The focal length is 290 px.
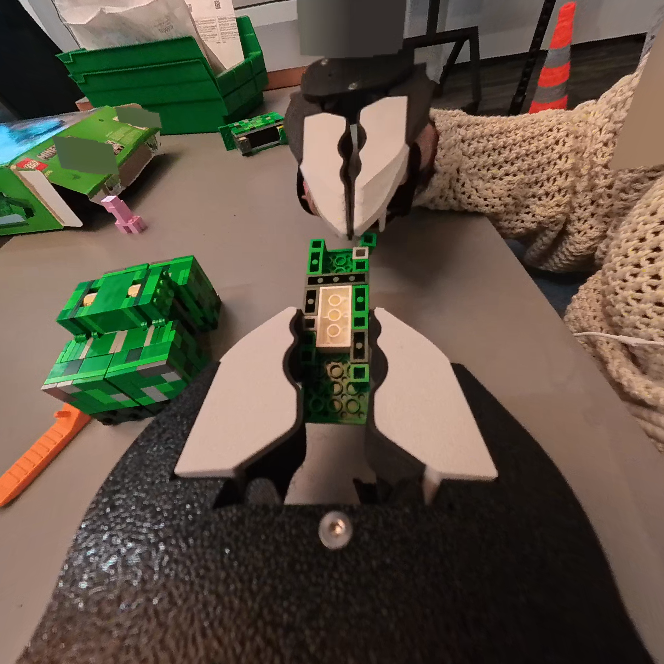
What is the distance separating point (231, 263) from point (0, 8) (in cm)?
158.0

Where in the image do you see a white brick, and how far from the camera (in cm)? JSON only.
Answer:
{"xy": [334, 319], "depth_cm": 13.4}

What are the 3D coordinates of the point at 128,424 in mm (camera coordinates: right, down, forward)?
(-131, 59, 184)

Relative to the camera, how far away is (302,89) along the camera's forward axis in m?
0.19

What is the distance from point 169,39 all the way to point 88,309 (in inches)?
20.87

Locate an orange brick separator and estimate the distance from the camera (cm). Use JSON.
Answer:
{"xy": [37, 459], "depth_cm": 17.0}

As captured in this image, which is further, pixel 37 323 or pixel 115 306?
pixel 37 323

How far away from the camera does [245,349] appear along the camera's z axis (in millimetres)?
99

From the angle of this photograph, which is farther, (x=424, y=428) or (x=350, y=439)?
(x=350, y=439)

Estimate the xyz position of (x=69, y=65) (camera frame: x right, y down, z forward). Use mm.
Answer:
(-460, -467, 501)

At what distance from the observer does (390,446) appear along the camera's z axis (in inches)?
2.68

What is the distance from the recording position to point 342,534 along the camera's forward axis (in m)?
0.05

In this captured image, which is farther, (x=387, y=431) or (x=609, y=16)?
(x=609, y=16)

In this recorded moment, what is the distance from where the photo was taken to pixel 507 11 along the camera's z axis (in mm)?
2859

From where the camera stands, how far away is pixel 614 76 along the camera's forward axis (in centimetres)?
242.4

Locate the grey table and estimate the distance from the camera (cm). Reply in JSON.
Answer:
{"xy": [250, 219], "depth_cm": 32.7}

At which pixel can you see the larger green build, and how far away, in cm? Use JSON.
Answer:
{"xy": [132, 333], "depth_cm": 16.6}

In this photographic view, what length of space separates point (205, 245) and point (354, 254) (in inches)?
8.73

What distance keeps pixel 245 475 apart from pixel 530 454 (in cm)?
6.6

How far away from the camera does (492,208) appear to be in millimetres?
271

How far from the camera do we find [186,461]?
64 millimetres
